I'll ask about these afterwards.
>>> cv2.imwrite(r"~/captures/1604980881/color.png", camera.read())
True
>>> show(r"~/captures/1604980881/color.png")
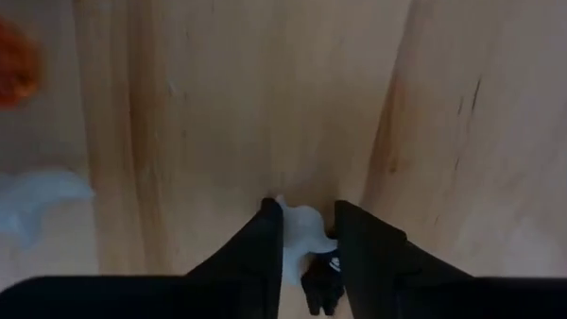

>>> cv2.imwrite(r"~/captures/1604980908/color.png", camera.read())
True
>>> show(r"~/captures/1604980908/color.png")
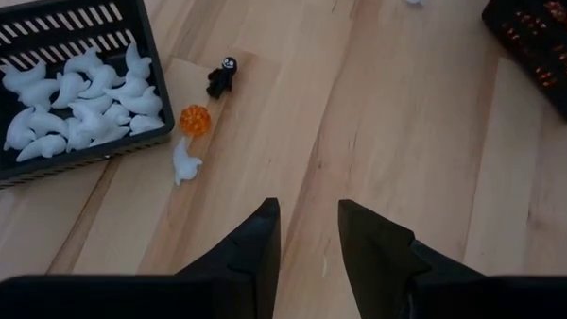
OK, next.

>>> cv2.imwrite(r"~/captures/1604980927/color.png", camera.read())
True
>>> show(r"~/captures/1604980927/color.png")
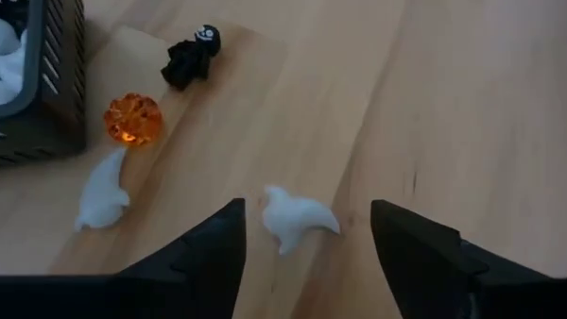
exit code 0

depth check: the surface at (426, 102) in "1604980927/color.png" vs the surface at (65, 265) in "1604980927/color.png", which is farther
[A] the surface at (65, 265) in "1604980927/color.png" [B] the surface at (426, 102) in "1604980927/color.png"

[B] the surface at (426, 102) in "1604980927/color.png"

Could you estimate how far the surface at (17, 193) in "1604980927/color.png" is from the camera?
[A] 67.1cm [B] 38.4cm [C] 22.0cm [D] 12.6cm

[D] 12.6cm

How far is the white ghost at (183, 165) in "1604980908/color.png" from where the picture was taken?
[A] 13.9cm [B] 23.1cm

[B] 23.1cm

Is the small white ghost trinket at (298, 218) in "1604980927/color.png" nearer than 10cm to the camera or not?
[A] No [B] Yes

[A] No

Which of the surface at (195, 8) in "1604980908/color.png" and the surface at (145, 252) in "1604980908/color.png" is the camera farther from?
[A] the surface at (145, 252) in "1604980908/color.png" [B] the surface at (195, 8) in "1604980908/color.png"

[B] the surface at (195, 8) in "1604980908/color.png"

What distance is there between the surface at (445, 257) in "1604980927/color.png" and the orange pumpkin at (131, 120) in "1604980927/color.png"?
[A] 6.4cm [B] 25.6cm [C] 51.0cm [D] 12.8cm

[D] 12.8cm

